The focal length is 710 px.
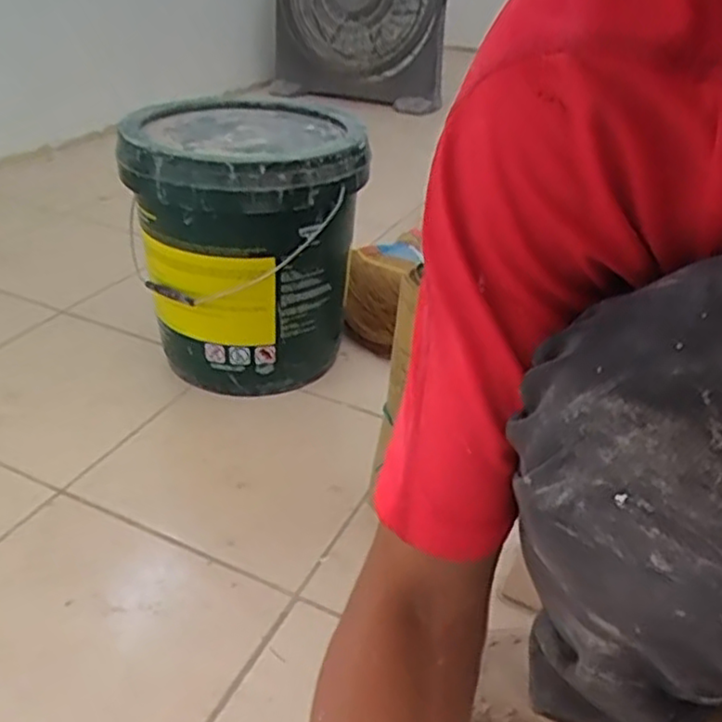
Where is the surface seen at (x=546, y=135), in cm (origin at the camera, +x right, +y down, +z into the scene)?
(6.6, -8.0, 25.1)

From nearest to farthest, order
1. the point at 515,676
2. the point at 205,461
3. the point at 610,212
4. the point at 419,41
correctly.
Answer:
1. the point at 610,212
2. the point at 515,676
3. the point at 205,461
4. the point at 419,41

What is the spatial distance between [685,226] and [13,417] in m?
0.869

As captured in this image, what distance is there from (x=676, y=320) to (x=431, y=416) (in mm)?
128

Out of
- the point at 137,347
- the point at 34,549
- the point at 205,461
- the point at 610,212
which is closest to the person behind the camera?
the point at 610,212

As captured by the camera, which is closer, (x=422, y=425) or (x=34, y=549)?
(x=422, y=425)

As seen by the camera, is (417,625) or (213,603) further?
(213,603)

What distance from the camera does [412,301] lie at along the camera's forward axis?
2.154ft

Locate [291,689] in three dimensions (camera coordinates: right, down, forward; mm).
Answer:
(-59, 282, 605)

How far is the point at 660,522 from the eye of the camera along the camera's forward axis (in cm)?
20.0

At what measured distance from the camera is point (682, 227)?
0.249 metres

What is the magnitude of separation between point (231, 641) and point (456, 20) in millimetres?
2518

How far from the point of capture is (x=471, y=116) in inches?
10.57

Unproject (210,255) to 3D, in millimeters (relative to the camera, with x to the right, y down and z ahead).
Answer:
(-178, -125, 835)

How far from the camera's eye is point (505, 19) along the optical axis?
10.61 inches

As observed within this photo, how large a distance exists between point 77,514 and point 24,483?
0.088m

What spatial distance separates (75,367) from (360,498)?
49.4 cm

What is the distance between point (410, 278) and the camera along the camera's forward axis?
64.9 cm

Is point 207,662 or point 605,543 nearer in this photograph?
point 605,543

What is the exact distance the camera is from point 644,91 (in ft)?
0.751

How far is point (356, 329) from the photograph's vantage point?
106.3 cm

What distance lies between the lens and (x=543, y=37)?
0.244 metres

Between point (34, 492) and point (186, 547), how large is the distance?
0.198 m
